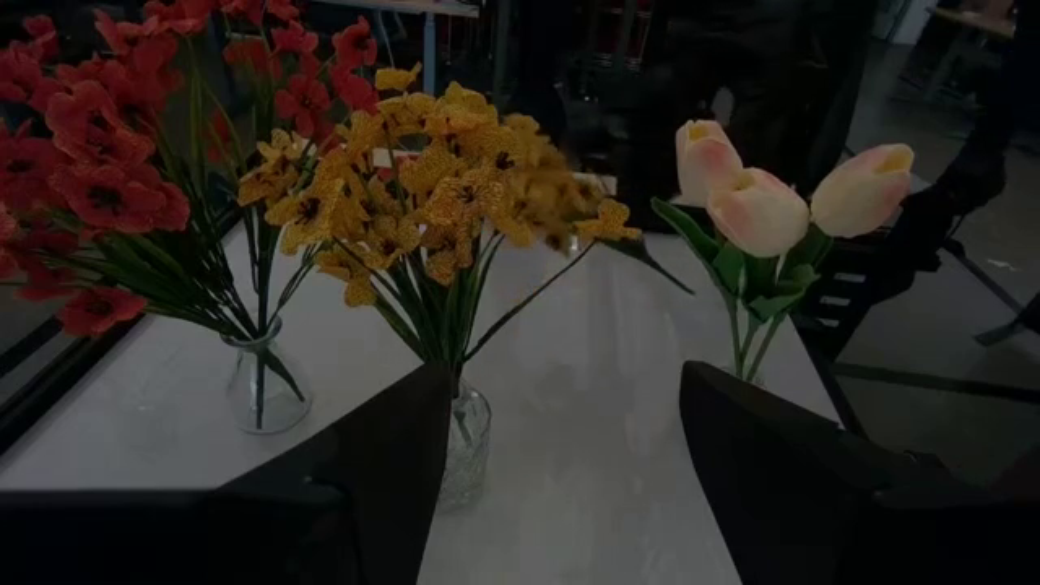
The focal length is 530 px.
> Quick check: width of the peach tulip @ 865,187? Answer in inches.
1.1 inches
